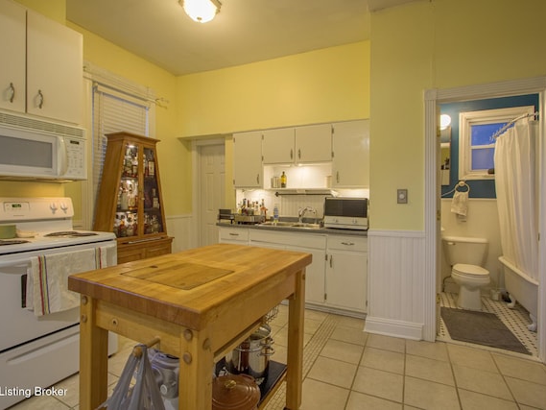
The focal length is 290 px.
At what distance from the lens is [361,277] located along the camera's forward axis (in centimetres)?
305

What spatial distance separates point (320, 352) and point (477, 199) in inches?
118

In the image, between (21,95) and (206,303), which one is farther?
(21,95)

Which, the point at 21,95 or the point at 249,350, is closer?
the point at 249,350

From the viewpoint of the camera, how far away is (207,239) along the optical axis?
4719 mm

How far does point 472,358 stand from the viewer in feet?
7.71

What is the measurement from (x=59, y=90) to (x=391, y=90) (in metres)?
2.89

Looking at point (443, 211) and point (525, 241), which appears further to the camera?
point (443, 211)

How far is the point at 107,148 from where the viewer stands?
3.38 meters

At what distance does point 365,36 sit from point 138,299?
366 centimetres

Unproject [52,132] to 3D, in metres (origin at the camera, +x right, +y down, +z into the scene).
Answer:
(-1.73, -0.57, 2.24)

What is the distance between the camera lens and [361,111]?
11.3 feet

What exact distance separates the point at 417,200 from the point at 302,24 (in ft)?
7.28

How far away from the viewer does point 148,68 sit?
13.2 feet

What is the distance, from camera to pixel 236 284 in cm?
105

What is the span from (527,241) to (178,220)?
4.27 meters

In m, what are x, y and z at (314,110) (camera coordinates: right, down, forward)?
(0.52, -1.19, 3.70)

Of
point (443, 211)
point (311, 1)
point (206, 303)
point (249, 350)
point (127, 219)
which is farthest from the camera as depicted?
point (443, 211)

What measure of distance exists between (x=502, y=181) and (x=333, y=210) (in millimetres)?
2003

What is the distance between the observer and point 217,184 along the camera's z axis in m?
4.65

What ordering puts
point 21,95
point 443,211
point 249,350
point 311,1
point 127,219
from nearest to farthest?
point 249,350 → point 21,95 → point 311,1 → point 127,219 → point 443,211

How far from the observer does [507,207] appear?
331cm

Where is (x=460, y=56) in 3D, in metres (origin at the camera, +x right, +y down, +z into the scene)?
(1.62, -1.29, 2.55)
